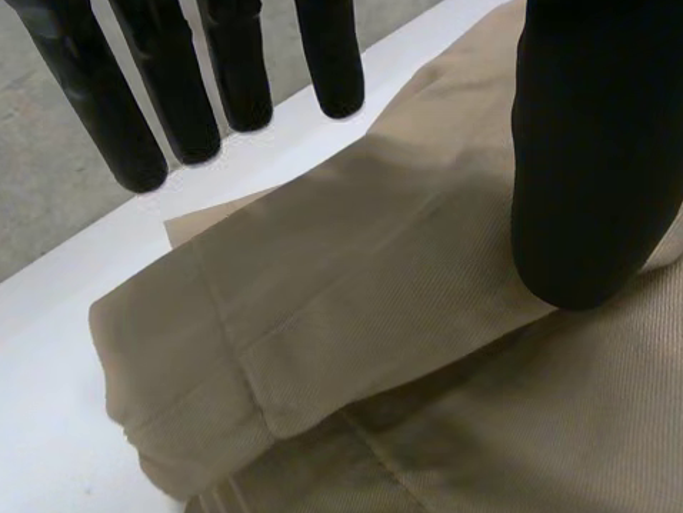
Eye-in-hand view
Question: Work out how far the point at <107, 182> is from the camera's viewpoint.
Answer: around 0.545 metres

Question: i need the depth for the point at <89, 255>
Answer: around 0.500 metres

Question: Estimate the camera's range to the point at <59, 277>.
Answer: around 0.487 metres

